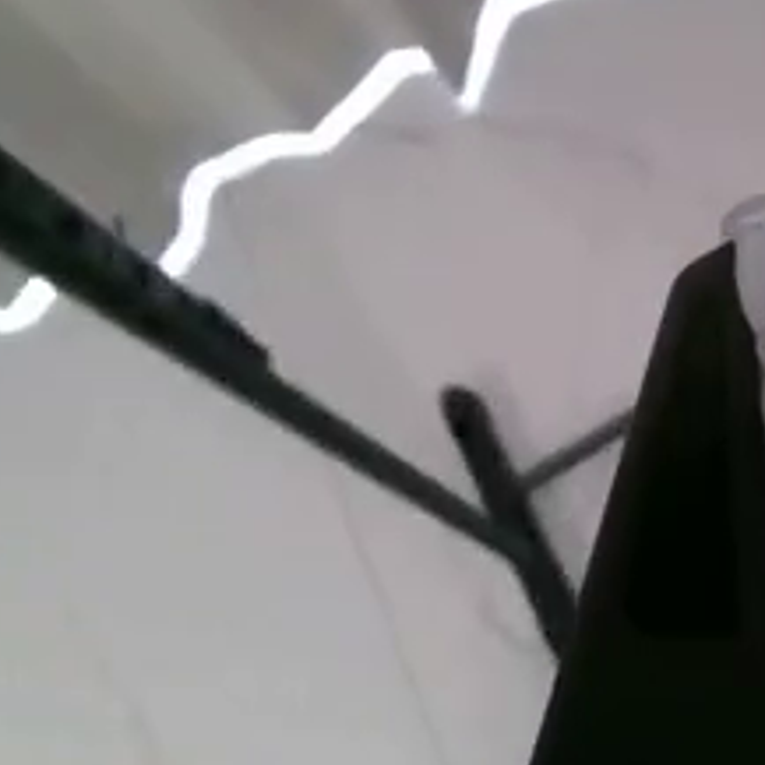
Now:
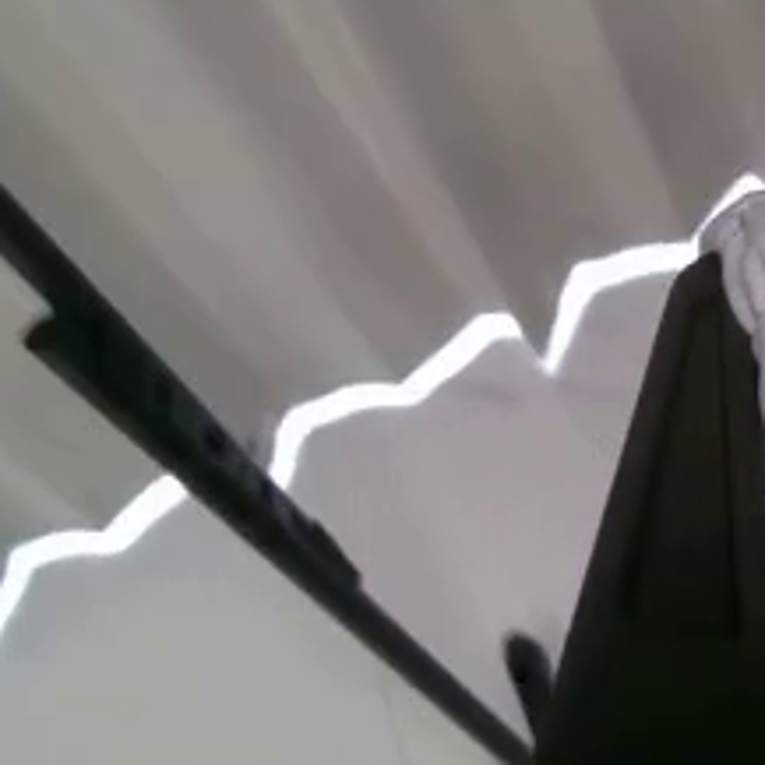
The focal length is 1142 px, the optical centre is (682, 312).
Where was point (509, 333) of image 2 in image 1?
[421, 69]
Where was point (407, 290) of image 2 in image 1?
[306, 29]
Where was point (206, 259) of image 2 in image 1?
[67, 2]
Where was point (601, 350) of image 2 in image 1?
[524, 84]
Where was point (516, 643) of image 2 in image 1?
[454, 397]
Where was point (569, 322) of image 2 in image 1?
[487, 53]
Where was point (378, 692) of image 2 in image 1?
[316, 454]
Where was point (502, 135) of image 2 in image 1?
out of view
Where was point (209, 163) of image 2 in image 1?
out of view
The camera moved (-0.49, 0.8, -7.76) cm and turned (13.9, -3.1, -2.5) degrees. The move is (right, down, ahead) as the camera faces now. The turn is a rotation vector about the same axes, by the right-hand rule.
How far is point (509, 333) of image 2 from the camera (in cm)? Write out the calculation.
In image 1: (421, 69)
Lens distortion: small
Corrected for the turn = (421, 69) rotated by (-13.9, 3.1, 2.5) degrees = (495, 341)
Shift in x = 495 - 509 = -14 px
Pixels from centre = 495 - 682 = -187 px
Depth = (focal length · move right - pixels from centre · move ahead) / shift = (1142 · (-0.49) - (-187) · (-7.76)) / (-14) = (-559.58 - 1451.12) / (-14) = -2010.7 / (-14) = 143.6 cm
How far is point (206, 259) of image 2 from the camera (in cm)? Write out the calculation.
In image 1: (67, 2)
Lens distortion: too large to triangulate
Depth ≈ 127.7 cm
